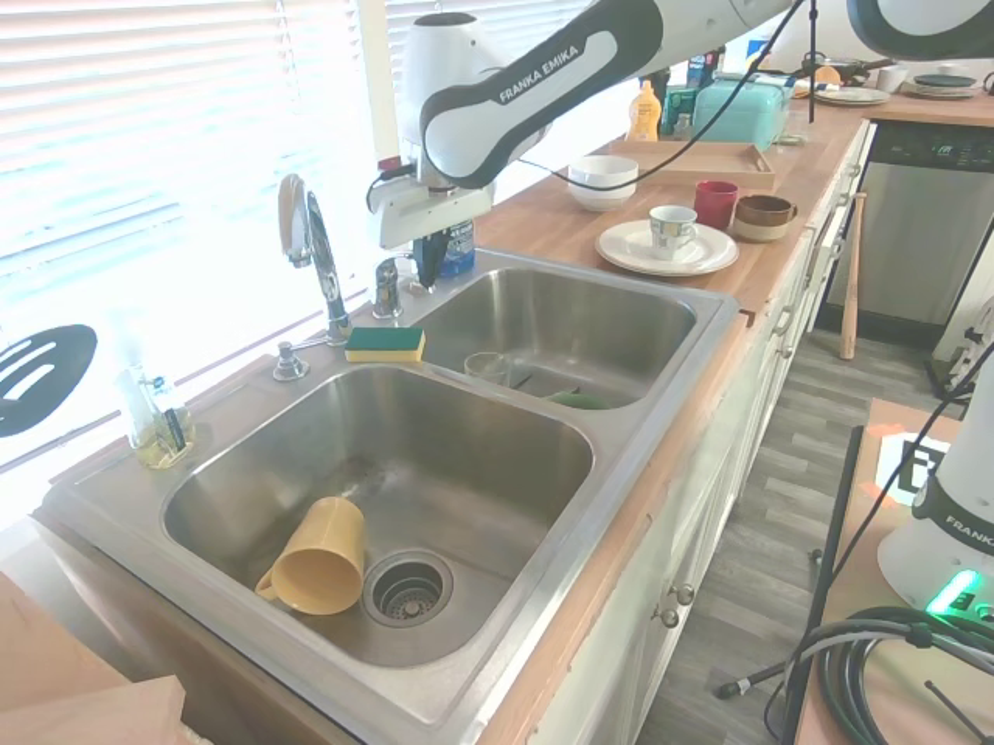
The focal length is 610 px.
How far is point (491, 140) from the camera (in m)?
0.59
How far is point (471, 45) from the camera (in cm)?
64.8
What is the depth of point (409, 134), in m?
0.72
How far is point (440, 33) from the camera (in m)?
0.64
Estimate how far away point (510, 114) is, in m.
0.57
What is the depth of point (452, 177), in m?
0.63
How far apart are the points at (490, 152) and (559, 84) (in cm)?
9.1
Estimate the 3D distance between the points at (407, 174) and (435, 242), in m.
0.12
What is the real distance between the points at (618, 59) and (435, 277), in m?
0.43
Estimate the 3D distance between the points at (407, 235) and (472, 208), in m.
0.11
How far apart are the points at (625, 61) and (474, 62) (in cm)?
20.4
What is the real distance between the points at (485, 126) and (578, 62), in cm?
10.2
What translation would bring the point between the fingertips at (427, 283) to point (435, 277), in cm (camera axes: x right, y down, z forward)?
1.3, -0.7, -1.3
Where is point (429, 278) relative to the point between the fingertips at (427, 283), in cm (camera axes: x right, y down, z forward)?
0.5, -0.4, -2.1
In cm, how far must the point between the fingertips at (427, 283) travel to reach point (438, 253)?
5.6
